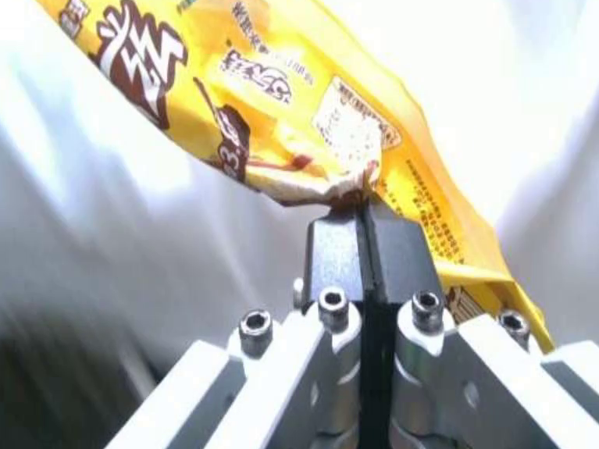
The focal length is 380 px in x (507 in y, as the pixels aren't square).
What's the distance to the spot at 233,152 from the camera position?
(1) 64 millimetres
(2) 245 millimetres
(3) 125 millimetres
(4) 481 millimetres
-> 3
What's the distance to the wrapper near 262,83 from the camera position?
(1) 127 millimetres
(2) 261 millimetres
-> 1
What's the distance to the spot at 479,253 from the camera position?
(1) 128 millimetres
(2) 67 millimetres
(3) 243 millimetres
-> 1
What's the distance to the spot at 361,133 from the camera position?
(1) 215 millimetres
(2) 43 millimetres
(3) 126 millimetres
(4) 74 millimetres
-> 3
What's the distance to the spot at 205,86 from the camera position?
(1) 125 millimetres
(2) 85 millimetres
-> 1
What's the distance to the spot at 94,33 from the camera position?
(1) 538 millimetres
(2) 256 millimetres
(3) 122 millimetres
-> 3
